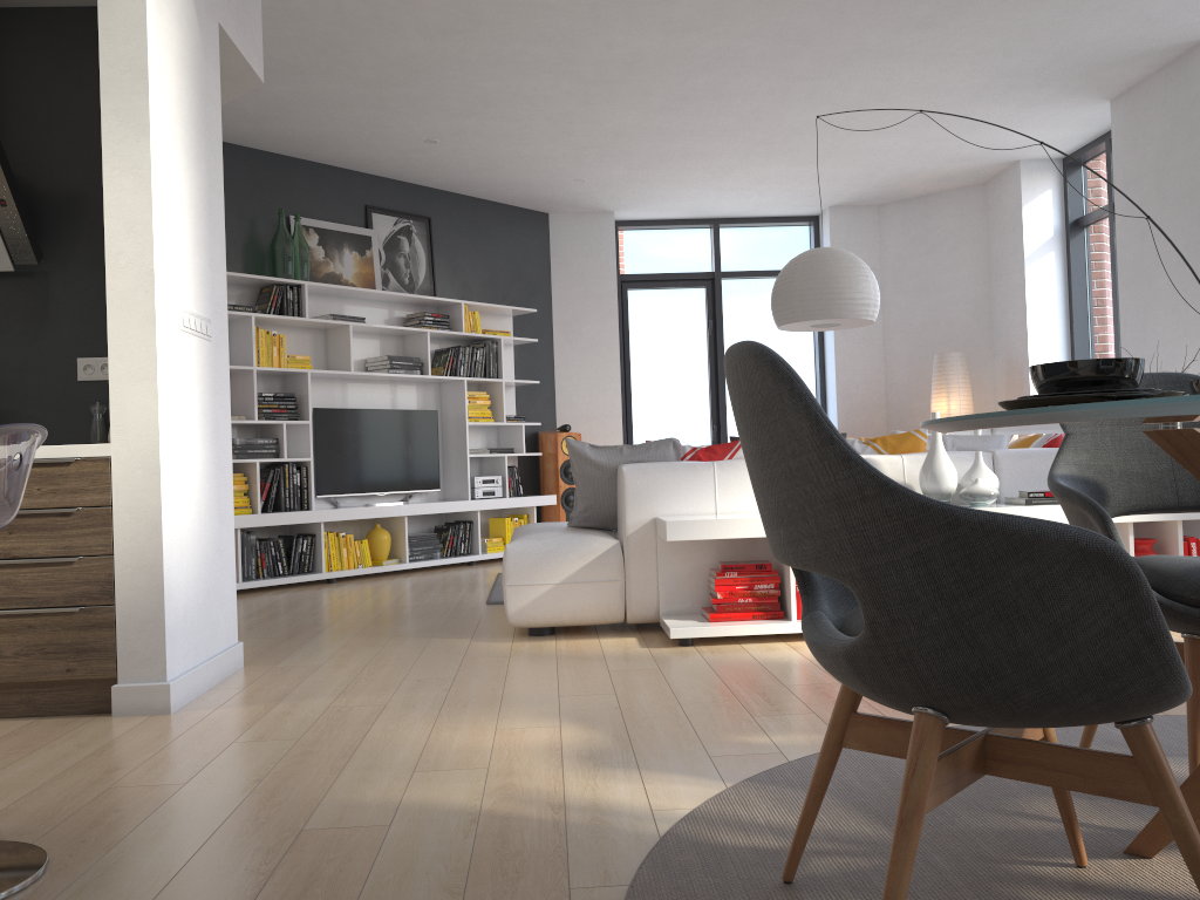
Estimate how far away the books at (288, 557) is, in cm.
693.7
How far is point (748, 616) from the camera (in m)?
4.263
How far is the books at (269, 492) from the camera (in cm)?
693.4
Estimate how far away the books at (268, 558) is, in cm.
681.8
